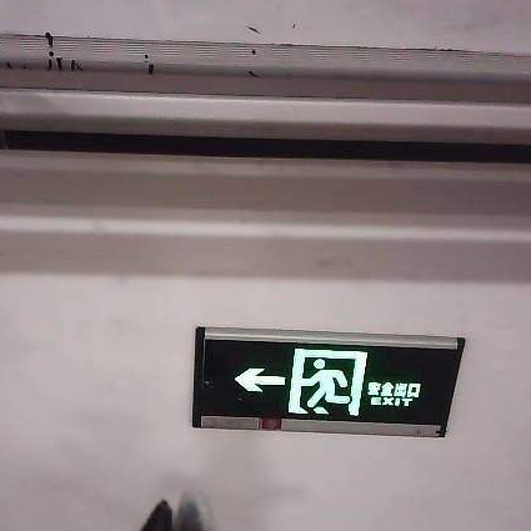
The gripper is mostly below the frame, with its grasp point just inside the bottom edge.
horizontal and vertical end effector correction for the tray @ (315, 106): Right by 6.6 centimeters; up by 5.0 centimeters.
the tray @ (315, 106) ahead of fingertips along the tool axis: 26.6 centimeters.
